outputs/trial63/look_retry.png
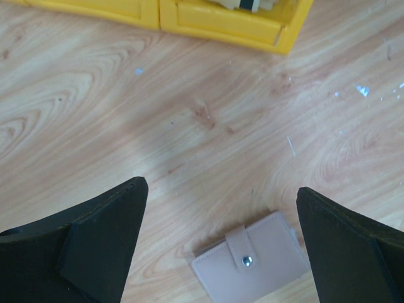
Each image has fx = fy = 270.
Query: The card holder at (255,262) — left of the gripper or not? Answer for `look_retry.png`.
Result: no
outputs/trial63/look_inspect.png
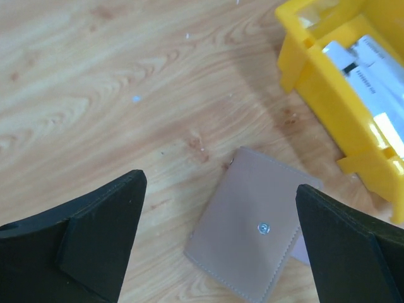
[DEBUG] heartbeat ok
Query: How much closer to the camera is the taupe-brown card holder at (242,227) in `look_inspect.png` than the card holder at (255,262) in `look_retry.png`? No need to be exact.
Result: 2 inches
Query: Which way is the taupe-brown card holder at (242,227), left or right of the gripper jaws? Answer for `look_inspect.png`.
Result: right
